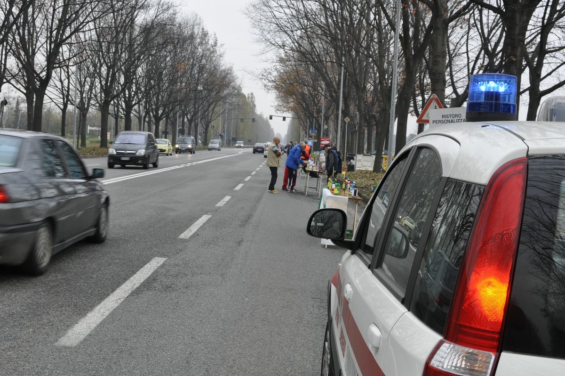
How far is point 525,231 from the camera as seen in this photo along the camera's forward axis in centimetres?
150

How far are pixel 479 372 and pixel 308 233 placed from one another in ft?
7.36

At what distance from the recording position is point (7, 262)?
6.04 m

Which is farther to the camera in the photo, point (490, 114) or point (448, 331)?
point (490, 114)

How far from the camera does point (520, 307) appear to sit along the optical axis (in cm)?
145

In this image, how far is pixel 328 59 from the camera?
129ft

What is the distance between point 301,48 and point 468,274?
33.4 m

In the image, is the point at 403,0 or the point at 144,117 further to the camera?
the point at 144,117

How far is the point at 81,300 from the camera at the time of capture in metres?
5.68

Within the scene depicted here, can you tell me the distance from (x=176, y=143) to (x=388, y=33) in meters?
46.8

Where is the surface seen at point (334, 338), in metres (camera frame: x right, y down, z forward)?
(0.26, 0.76, 3.13)

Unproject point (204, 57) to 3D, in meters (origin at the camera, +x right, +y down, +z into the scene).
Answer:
(-8.07, -13.53, 65.89)

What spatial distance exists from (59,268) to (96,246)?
1607 millimetres

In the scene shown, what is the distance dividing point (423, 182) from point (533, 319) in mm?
878

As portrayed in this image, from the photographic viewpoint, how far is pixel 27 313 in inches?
203

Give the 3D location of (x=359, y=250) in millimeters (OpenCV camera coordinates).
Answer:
(389, 317, 3149)

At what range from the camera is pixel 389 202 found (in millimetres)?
2749

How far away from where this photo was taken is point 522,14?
12.6 metres

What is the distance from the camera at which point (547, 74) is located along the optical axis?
22.9m

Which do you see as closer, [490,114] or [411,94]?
[490,114]

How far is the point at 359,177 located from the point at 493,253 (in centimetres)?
2694

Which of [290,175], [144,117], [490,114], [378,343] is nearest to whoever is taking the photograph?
[378,343]

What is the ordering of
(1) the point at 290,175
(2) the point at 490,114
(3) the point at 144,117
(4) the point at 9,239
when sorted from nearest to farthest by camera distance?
(2) the point at 490,114
(4) the point at 9,239
(1) the point at 290,175
(3) the point at 144,117
